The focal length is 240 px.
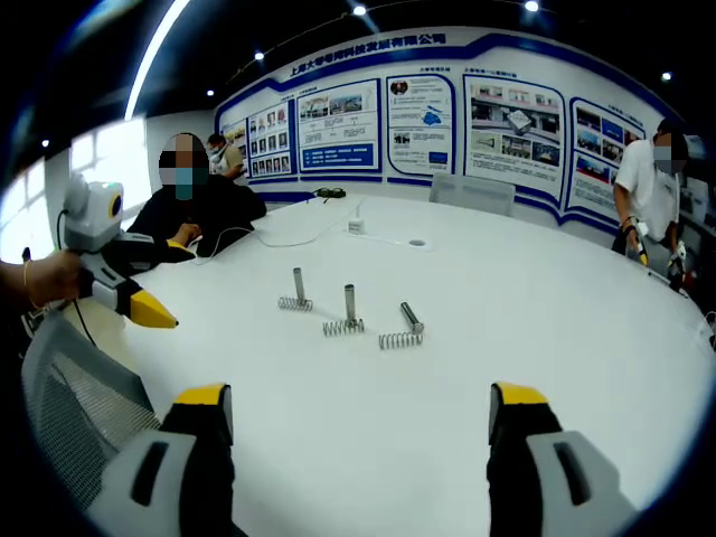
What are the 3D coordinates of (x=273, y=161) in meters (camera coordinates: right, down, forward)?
(-1.295, -1.687, 2.975)

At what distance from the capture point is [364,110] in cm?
203.1

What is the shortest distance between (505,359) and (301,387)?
0.237 meters

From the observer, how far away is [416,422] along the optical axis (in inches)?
7.10

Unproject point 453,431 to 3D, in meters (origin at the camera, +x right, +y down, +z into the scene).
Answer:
(0.082, 0.139, 0.167)

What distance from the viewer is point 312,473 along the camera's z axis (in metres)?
0.136

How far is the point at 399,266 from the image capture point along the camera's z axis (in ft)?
1.507

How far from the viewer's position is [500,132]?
149.9cm

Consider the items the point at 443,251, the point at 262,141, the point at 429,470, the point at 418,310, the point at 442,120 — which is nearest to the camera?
the point at 429,470

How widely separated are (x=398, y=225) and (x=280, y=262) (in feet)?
1.264

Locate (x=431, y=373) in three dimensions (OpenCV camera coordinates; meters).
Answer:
(0.075, 0.104, 0.232)

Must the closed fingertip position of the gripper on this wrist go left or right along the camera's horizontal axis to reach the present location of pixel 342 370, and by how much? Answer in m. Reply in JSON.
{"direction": "left", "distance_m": 0.025}

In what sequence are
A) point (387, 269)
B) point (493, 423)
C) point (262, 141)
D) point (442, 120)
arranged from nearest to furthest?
point (493, 423) → point (387, 269) → point (442, 120) → point (262, 141)

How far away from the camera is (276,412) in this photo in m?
0.188

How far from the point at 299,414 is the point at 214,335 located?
0.599 feet

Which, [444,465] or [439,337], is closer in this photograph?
[444,465]

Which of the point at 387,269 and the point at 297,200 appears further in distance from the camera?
the point at 297,200

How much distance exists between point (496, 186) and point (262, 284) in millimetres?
1050

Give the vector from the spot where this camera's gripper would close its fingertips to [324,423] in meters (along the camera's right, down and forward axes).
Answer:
(-0.038, 0.071, 0.056)

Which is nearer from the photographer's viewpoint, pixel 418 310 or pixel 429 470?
pixel 429 470

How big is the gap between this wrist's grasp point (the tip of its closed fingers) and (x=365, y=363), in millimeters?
128

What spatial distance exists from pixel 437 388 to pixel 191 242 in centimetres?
80.7

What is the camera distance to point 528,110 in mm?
1243

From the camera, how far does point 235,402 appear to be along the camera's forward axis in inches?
7.53

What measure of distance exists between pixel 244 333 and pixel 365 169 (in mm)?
2440

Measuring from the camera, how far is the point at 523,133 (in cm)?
138.9

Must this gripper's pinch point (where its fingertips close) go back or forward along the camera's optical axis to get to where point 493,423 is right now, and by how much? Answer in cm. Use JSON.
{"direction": "back", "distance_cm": 4.8}
